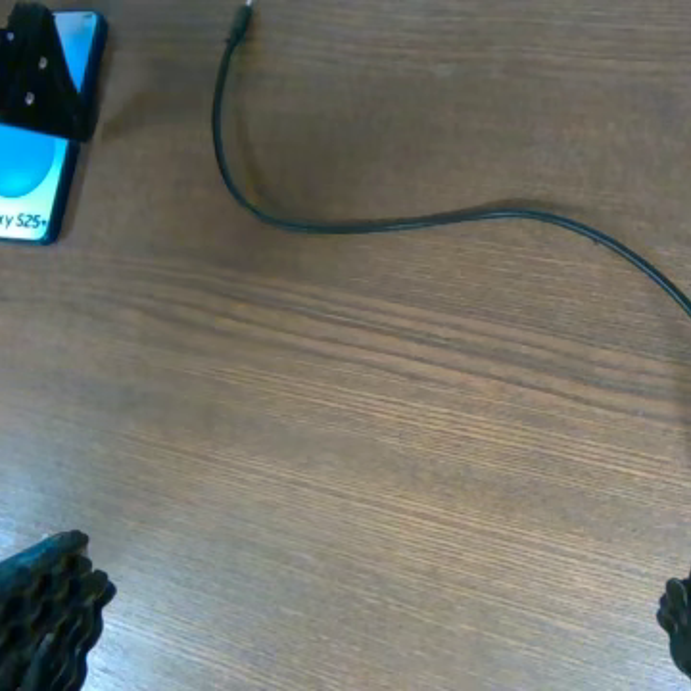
- where's the phone near <22, 175> from the tool tip, lateral vertical and depth
A) 0.242m to the right; 0.004m up; 0.333m forward
B) 0.242m to the left; 0.004m up; 0.333m forward
- B) 0.242m to the left; 0.004m up; 0.333m forward
